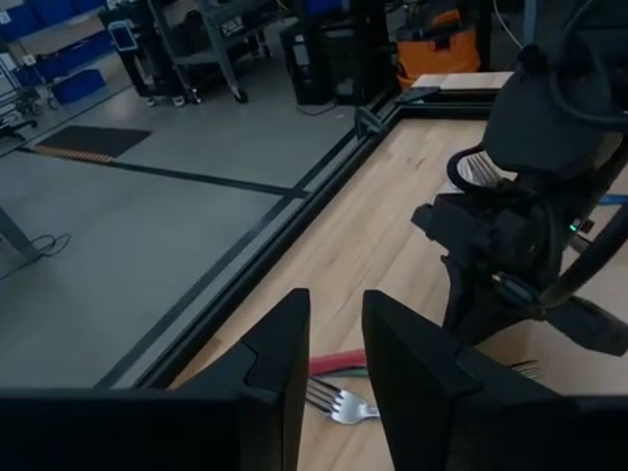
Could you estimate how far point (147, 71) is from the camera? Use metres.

Roughly 3.968 metres.

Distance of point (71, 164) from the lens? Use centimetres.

Roughly 343.5 centimetres.

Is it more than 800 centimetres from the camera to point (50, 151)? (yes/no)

No.

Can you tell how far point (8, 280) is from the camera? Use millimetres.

Roughly 2263 millimetres.

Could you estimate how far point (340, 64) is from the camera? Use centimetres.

Roughly 286.4 centimetres.

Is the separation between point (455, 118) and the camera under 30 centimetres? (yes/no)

No.

